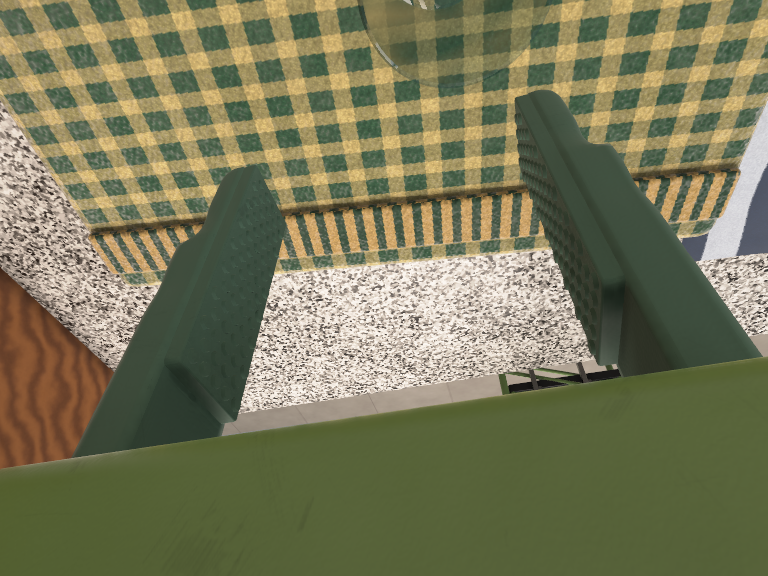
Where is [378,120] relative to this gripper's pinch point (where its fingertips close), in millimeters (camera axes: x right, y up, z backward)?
(-7, 120, -315)

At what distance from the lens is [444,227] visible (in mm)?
527

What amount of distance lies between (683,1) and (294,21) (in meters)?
0.32

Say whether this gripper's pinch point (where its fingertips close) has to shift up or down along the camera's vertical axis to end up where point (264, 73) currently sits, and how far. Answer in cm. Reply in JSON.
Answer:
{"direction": "up", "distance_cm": 15.2}

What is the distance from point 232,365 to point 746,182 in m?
0.73

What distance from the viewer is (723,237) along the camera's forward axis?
2.212ft

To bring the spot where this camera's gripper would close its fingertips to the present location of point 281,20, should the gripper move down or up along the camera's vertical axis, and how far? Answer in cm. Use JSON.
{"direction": "up", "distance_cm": 18.2}

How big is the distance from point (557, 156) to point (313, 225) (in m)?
0.44

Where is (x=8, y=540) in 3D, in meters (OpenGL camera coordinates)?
(-0.041, -0.027, -0.052)

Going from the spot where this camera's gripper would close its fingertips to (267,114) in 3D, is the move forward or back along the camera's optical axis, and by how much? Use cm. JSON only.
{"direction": "forward", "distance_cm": 31.2}

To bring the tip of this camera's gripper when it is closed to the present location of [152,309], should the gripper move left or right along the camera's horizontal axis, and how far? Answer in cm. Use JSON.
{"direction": "left", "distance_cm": 4.8}

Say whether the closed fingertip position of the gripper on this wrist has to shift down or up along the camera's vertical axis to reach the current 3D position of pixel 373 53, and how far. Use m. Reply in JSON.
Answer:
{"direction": "up", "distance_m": 0.164}

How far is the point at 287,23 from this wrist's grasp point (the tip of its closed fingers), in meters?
0.33

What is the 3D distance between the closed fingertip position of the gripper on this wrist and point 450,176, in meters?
0.37

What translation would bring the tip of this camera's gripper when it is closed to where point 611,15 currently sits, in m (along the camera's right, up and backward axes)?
(0.184, 0.184, -0.252)

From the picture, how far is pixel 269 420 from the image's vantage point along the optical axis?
260.7 centimetres

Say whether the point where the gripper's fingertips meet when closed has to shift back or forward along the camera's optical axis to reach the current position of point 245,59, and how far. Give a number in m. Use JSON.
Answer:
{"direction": "forward", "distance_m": 0.278}

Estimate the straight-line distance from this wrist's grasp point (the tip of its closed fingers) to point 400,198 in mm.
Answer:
379

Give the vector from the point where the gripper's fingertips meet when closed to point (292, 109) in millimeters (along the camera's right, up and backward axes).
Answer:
(-87, 128, -308)

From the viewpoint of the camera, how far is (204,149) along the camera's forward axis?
0.48m
